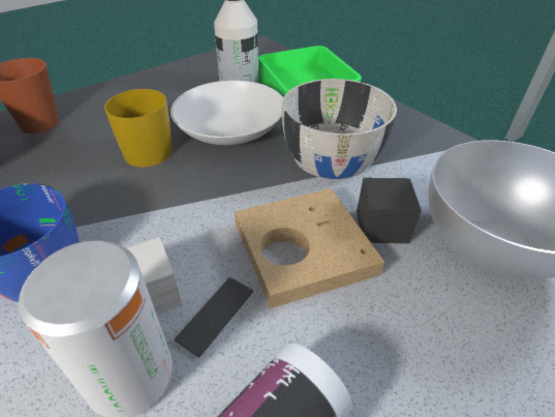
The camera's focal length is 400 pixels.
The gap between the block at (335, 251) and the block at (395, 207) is 0.4 cm.
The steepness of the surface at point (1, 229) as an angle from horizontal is 83°.
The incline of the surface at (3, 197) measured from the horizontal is 89°.
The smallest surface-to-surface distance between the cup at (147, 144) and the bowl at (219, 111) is 0.6 cm.
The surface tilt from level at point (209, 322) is 0°.
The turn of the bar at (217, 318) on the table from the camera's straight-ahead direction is 32°.
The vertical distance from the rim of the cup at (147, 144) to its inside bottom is 6.7 cm.
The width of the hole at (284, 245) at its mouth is 4.7 cm.
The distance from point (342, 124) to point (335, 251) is 23.2 cm.
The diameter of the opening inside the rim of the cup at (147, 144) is 7.0 cm.
